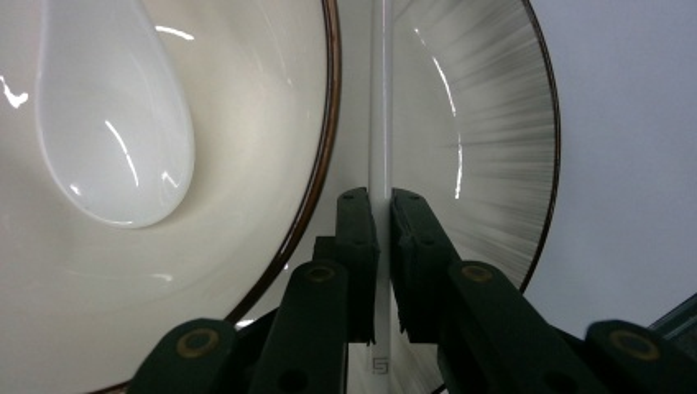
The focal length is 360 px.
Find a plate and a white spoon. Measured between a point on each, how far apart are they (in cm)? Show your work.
Plate: at (484, 123), depth ≈ 11.3 cm
White spoon: at (115, 123), depth ≈ 9.7 cm
Offset in the image plane ≈ 10.7 cm
Depth offset = 11.3 − 9.7 = 1.6 cm
Total distance = √(offset in the image plane² + depth offset²) = √(10.7² + 1.6²) = 10.8 cm
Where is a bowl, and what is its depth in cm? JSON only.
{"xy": [247, 123], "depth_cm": 10.9}
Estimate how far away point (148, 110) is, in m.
0.10
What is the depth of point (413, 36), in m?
0.11
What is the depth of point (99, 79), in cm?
9.1
